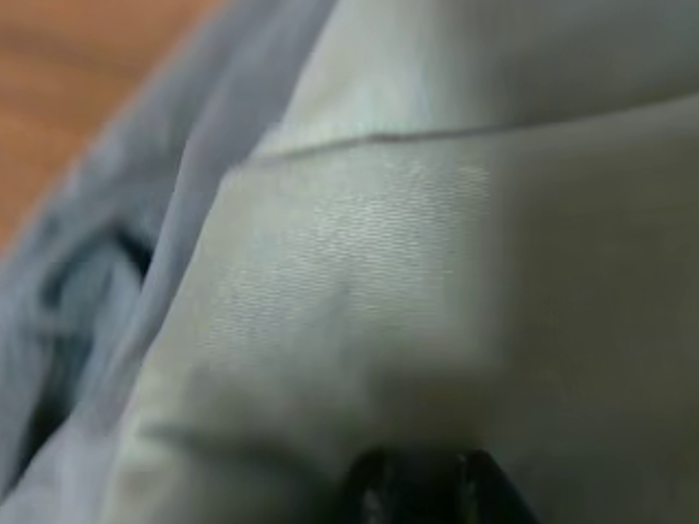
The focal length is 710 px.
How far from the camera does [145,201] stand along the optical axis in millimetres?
188

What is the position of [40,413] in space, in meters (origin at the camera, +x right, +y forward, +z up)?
(-0.071, 0.174, -0.035)

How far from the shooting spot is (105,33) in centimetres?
24.0

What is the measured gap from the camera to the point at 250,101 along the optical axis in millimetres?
185

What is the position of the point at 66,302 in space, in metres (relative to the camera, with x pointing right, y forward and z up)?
(-0.069, 0.182, -0.010)

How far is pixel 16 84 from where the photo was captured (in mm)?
239

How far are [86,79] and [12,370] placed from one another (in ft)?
0.340

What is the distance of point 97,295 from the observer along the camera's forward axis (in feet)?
0.605

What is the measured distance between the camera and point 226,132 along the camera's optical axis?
0.184m

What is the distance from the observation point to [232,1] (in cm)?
20.3

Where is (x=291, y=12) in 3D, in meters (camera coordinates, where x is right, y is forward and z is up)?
(-0.016, 0.194, 0.068)

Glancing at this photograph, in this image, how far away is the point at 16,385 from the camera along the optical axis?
175mm

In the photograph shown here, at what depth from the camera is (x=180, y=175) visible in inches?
7.19
